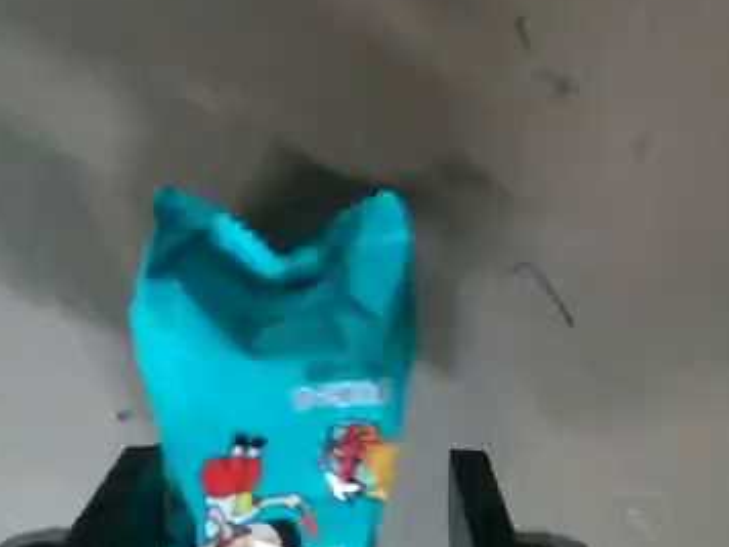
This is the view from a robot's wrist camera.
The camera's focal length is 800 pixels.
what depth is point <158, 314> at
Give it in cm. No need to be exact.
13
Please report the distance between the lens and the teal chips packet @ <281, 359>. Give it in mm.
133
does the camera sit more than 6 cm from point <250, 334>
Yes
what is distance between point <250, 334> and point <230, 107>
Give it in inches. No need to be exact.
2
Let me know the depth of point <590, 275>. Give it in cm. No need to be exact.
18
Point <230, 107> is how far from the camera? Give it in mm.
163
